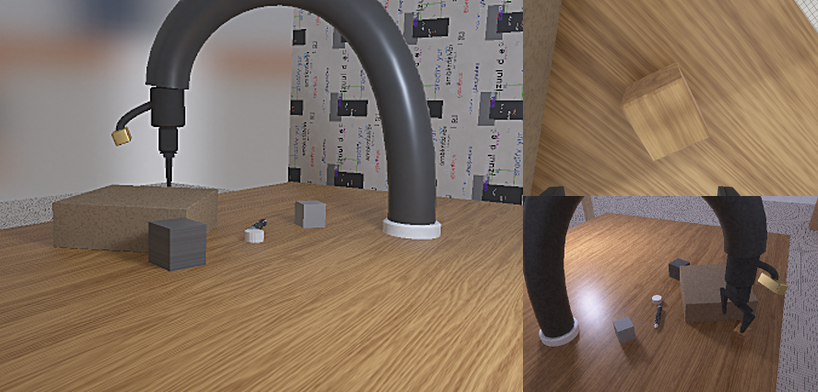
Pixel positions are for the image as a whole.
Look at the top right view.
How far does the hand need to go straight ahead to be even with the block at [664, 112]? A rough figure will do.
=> 2 cm
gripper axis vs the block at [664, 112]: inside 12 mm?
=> no
